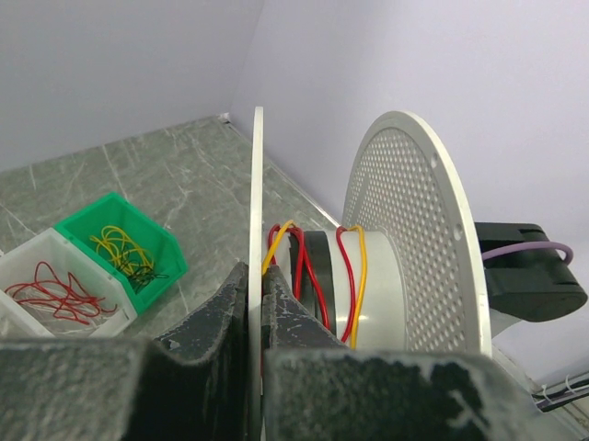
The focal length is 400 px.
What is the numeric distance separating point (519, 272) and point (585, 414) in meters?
0.709

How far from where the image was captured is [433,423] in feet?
0.101

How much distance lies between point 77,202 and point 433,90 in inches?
27.61

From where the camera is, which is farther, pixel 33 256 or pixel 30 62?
pixel 30 62

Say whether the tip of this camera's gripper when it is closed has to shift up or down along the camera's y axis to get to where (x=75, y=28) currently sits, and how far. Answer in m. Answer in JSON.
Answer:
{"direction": "up", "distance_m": 0.334}

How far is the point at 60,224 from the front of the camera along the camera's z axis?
58.6cm

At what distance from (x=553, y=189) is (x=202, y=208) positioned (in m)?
0.659

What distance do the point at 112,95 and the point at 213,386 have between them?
85.1 cm

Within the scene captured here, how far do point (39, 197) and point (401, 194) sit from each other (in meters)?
0.726

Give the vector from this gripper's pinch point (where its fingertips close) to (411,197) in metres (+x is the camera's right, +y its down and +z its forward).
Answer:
(0.060, -0.028, 0.014)

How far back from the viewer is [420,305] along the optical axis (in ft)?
0.496

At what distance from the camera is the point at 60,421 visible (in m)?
0.029

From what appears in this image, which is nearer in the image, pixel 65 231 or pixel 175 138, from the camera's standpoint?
pixel 65 231

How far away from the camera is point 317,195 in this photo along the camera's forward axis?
1034 millimetres

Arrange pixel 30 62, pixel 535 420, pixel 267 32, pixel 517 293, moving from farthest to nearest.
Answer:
pixel 267 32 → pixel 535 420 → pixel 30 62 → pixel 517 293

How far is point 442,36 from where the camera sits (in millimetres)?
718

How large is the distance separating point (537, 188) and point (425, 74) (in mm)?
290

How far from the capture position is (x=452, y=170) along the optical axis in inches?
5.23

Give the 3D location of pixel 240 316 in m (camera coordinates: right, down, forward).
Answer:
(-0.013, 0.023, 0.096)

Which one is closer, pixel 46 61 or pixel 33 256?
pixel 33 256

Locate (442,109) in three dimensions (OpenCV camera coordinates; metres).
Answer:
(0.281, -0.211, 0.768)

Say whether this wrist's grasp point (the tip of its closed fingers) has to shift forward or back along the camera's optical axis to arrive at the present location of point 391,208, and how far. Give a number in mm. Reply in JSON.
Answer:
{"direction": "forward", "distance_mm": 33}

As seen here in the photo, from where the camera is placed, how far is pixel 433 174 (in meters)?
0.143

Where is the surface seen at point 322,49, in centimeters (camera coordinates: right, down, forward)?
(6.0, -37.3, 86.7)

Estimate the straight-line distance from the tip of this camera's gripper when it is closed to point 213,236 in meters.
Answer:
0.659

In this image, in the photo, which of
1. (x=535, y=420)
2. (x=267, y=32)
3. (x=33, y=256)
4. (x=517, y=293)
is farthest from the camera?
(x=267, y=32)

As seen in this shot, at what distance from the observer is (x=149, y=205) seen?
0.779 metres
